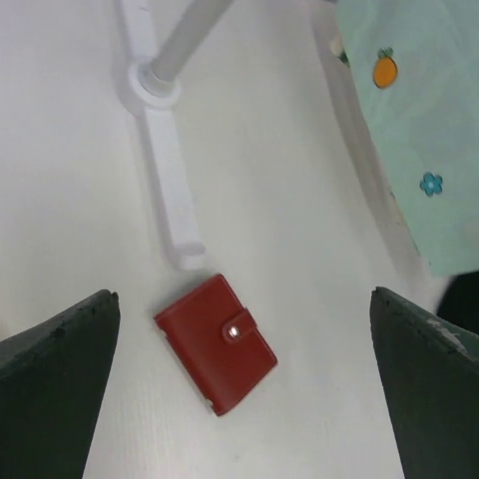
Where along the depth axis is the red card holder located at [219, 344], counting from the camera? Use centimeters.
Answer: 39cm
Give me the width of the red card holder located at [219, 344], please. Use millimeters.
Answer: 77mm
